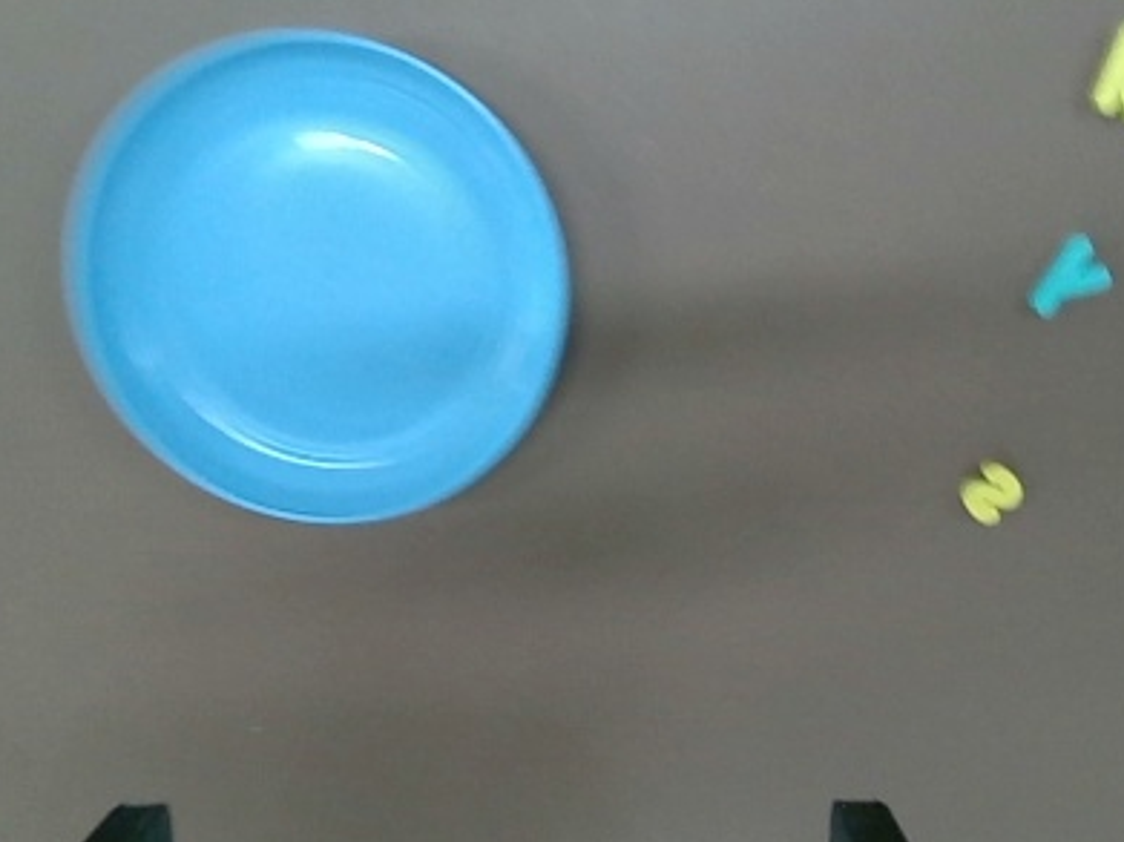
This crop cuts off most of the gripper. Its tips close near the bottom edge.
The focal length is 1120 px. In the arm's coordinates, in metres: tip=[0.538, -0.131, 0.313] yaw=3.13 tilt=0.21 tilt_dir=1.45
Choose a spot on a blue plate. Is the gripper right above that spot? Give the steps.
Blue plate: pixel (320, 291)
Where the gripper would land: (564, 346)
Error right in the image ≈ -0.102 m
Error up in the image ≈ 0.020 m
Image right, in the arm's axes = (cos(yaw), sin(yaw)) = (cos(3.13), sin(3.13)) = (-1.000, 0.012)
Image up, in the arm's axes = (-sin(yaw), cos(yaw)) = (-0.012, -1.000)
Move = error right × image right + error up × image up = -0.102 × (-1.000, 0.012) + 0.020 × (-0.012, -1.000) = (0.102, -0.021) m
New position = tip + move = (0.538, -0.131) + (0.102, -0.021) = (0.640, -0.152) m
Length of the move = √(0.102² + (-0.021)²) = 0.104 m
Lined up (within 0.02 m)? 0.104 ≥ 0.02, so no
